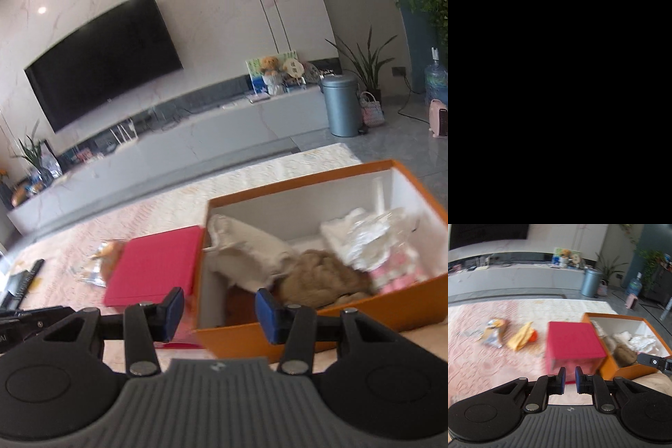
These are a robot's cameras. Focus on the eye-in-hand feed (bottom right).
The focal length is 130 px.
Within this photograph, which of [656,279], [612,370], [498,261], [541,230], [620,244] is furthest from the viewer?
[656,279]

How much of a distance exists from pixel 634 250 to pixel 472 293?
109.01 inches

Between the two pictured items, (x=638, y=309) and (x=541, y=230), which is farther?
(x=638, y=309)

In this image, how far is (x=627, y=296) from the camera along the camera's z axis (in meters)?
2.163

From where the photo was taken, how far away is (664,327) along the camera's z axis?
1.633 m

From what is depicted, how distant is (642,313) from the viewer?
69.59 inches

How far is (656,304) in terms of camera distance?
240.7 cm

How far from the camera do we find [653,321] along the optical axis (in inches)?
65.61

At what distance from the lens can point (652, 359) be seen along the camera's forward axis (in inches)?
6.03

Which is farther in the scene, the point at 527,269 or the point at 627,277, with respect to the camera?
the point at 627,277

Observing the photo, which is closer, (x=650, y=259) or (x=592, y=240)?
(x=592, y=240)

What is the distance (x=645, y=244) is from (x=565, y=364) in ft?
9.194

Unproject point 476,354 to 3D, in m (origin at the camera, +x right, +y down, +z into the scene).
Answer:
(-0.255, 0.053, 0.330)

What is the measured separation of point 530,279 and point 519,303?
3.915 ft

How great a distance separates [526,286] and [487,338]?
1464 mm

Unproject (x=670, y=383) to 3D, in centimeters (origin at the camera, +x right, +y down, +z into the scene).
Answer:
(30.6, 13.3, 24.1)

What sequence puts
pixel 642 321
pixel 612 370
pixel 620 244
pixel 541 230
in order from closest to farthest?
pixel 612 370, pixel 642 321, pixel 541 230, pixel 620 244

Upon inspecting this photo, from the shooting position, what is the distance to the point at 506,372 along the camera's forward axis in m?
0.311

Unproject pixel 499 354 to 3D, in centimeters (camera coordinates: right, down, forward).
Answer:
(-17.9, 5.2, 34.9)

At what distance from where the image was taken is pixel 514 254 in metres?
1.455

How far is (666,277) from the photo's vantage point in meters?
1.863

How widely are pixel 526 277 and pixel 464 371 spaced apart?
154.4 cm

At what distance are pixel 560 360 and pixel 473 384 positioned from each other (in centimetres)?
24.0
